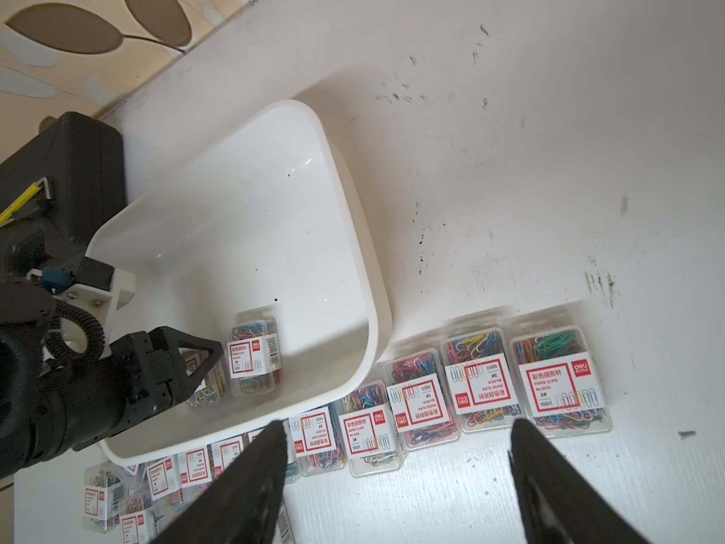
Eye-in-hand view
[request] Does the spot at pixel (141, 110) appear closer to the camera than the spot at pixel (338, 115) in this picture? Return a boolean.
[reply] False
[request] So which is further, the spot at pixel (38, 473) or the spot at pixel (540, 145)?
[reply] The spot at pixel (38, 473)
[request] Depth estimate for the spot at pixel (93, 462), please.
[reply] 47.9 cm
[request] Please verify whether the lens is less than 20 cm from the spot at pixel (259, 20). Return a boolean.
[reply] False
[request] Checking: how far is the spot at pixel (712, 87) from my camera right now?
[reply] 19.2 cm
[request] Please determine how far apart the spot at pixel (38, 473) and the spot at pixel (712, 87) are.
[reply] 92.9 cm
